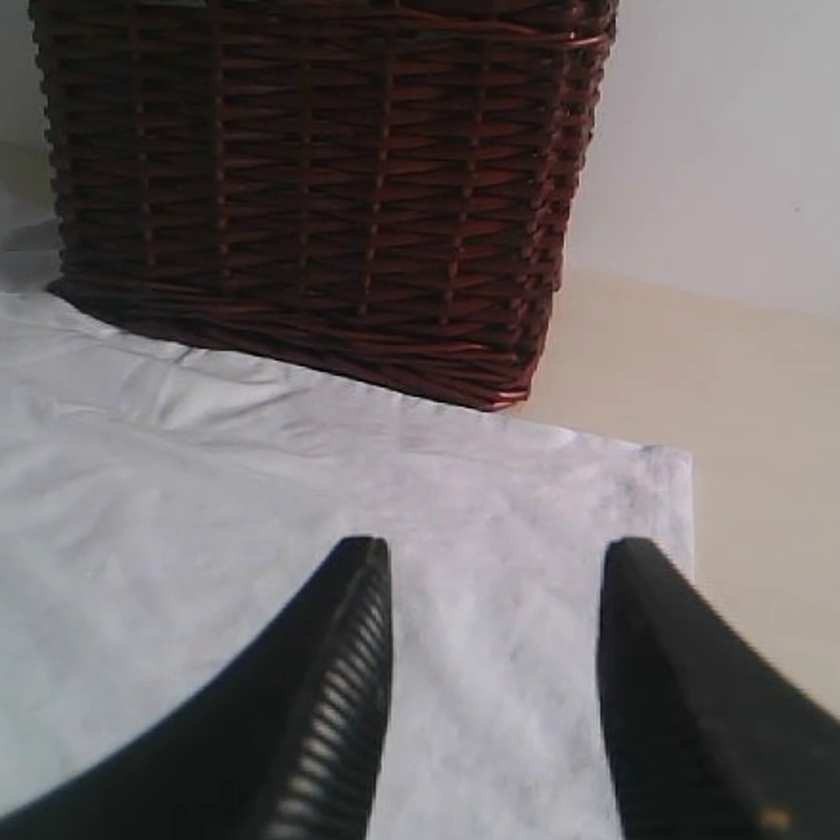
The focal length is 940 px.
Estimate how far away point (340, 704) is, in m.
0.085
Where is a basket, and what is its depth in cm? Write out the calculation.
Position in the image: (319, 121)
Edges: (54, 163), (582, 163)
Span in the image = 582 - 54 = 528 px
True span ≈ 28.0 cm
Distance from the camera = focal length × true span / span in the image = 940 × 28.0 / 528 = 49.8 cm
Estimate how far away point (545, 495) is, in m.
0.466
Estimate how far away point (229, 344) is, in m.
0.541
